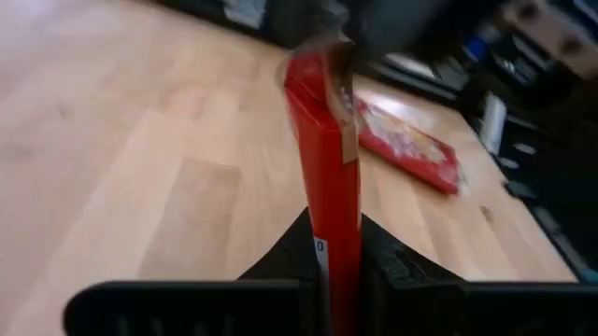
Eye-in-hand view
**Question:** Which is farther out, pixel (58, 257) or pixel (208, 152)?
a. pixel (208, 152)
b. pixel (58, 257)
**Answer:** a

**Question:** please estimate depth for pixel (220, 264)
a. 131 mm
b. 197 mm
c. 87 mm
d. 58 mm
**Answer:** b

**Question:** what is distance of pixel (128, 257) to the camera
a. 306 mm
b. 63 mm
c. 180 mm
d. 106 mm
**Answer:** c

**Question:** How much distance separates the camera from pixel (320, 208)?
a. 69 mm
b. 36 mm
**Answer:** a

